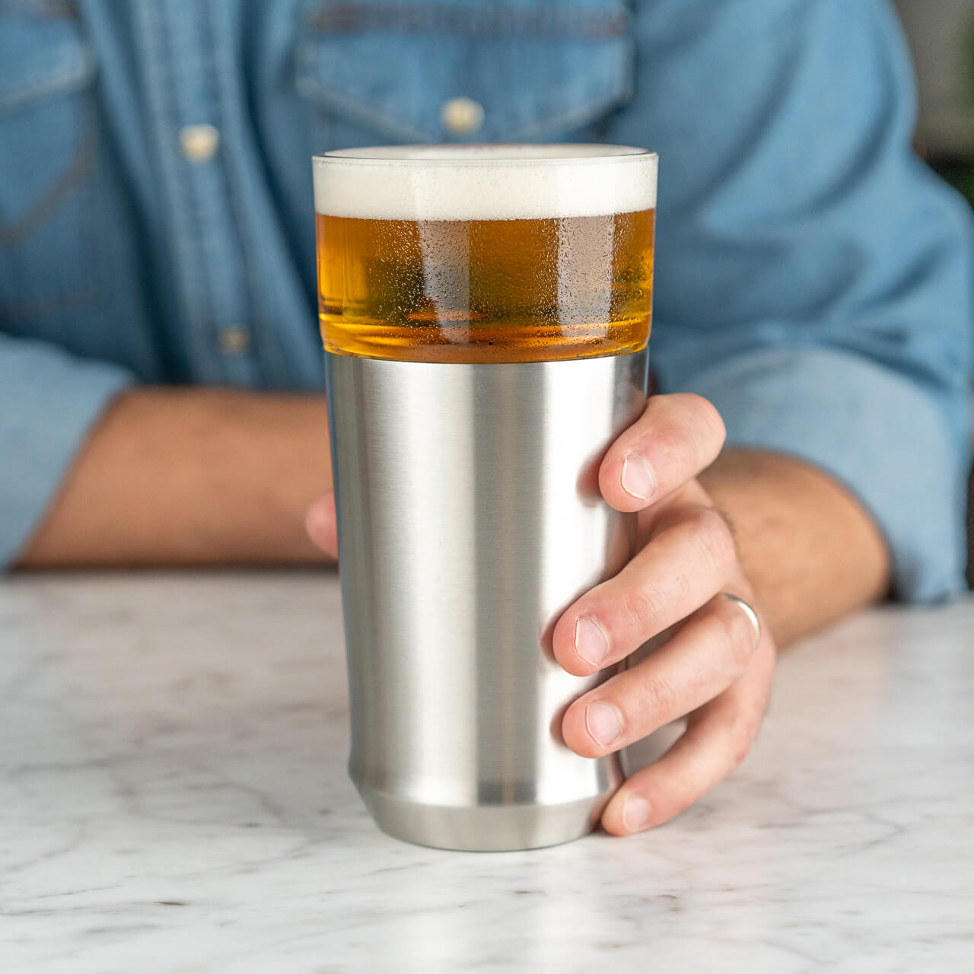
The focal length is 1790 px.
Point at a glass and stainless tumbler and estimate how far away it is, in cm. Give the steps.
Pixel: (475, 462)
Endpoints: (466, 846), (490, 150)
Span in pixels = sqrt((490 - 466)**2 + (846 - 150)**2) = 696 px
True span ~ 16.8 cm
Depth = focal length * true span / span in pixels = 1790 * 16.8 / 696 = 43.2 cm
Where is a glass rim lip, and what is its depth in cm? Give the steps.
Pixel: (484, 154)
Endpoints: (312, 157), (654, 154)
Span in pixels = sqrt((654 - 312)**2 + (157 - 154)**2) = 342 px
True span ~ 8.5 cm
Depth = focal length * true span / span in pixels = 1790 * 8.5 / 342 = 44.5 cm
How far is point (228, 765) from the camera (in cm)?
51.6
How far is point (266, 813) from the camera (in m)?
0.483
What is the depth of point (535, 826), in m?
0.455
